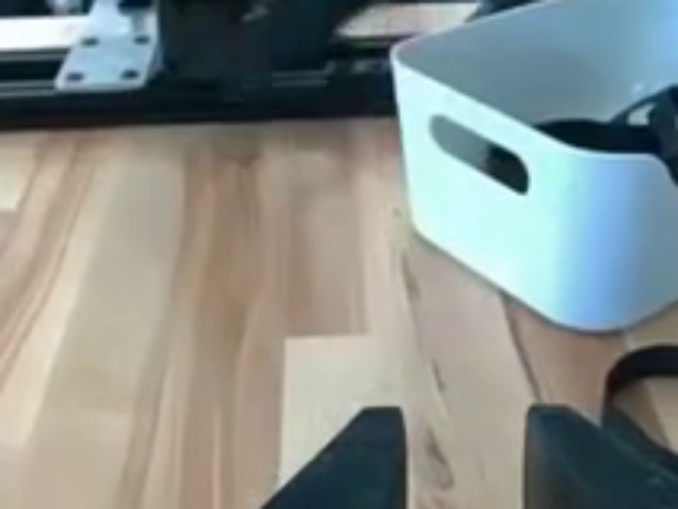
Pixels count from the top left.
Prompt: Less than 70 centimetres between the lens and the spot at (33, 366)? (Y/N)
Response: Y

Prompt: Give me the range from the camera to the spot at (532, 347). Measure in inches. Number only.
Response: 15.6

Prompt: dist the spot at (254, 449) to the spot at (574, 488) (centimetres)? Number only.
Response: 27.7

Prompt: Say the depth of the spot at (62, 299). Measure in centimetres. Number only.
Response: 43.5

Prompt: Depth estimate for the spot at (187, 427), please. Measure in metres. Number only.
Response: 0.364

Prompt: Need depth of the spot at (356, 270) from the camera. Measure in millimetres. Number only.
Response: 445

